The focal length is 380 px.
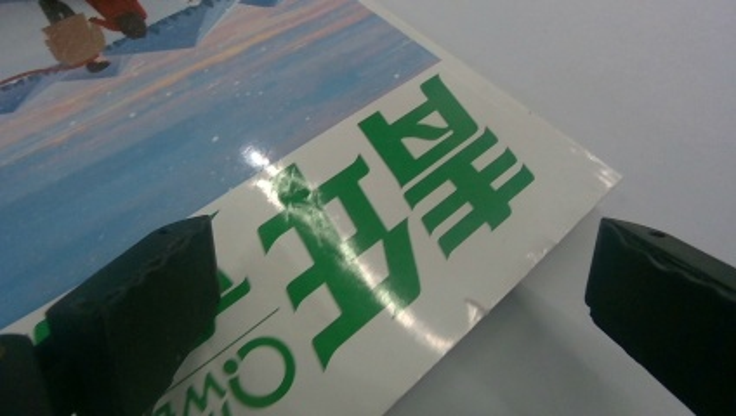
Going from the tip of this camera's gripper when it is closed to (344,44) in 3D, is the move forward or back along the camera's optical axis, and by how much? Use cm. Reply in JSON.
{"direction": "forward", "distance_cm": 3.0}

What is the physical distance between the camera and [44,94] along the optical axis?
132 millimetres

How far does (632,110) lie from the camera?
0.491 ft

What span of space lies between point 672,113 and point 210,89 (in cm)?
17.7

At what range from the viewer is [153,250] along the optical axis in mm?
69

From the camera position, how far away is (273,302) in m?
0.096

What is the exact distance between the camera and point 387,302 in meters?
0.096

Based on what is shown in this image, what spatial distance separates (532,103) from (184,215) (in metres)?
0.134

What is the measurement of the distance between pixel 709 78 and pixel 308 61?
0.550ft

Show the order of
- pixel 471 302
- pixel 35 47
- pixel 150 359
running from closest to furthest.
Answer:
1. pixel 150 359
2. pixel 471 302
3. pixel 35 47

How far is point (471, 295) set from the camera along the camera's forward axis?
9.7 cm

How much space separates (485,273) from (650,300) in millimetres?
37

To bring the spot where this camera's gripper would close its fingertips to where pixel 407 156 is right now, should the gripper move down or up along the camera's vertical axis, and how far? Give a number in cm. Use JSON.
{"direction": "up", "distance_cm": 2.2}

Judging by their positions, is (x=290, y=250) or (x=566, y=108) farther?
(x=566, y=108)

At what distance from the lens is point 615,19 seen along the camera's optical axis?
179mm

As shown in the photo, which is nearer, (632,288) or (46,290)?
(632,288)

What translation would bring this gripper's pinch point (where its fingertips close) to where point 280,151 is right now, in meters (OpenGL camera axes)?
(-0.036, 0.024, -0.006)

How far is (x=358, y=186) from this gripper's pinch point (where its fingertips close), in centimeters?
1.7

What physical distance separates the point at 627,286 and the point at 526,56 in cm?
12.5

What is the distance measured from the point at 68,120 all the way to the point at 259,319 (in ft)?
0.330

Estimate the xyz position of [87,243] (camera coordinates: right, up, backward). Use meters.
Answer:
(-0.079, -0.010, -0.105)

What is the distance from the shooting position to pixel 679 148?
14.0 cm

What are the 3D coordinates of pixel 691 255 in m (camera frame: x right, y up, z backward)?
(0.058, -0.009, -0.067)

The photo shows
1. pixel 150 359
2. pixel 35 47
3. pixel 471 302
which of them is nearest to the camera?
pixel 150 359

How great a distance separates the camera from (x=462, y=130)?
12.3 centimetres

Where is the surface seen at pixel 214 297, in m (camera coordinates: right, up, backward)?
(-0.033, -0.019, -0.081)
